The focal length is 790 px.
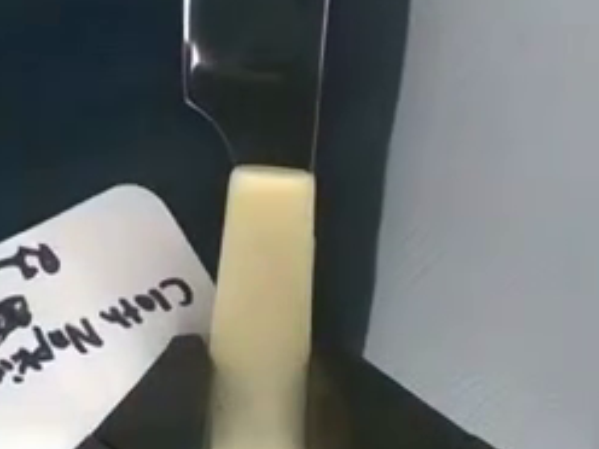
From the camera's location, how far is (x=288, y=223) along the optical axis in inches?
3.71

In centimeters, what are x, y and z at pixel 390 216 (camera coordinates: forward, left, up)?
(11.0, -1.2, 0.1)

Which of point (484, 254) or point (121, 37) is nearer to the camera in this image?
point (121, 37)

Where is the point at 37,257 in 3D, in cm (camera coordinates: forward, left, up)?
(9.6, 3.3, -0.4)

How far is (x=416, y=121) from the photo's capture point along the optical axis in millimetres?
104

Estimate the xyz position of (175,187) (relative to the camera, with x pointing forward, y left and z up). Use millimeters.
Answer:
(95, 15, 5)

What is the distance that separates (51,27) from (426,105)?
47mm

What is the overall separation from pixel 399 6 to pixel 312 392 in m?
0.046

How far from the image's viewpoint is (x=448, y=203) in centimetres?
11.0

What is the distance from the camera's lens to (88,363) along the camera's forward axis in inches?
4.02

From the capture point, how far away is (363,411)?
8.2 cm

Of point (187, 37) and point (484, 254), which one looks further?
point (484, 254)

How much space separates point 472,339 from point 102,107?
0.210ft

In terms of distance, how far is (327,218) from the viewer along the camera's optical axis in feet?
0.332

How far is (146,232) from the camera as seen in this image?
96mm

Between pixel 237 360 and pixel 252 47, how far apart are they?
38 millimetres

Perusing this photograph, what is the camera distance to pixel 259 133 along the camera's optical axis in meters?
0.094

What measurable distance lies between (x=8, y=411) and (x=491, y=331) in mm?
70

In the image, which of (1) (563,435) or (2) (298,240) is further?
(1) (563,435)

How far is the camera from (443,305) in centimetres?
11.7
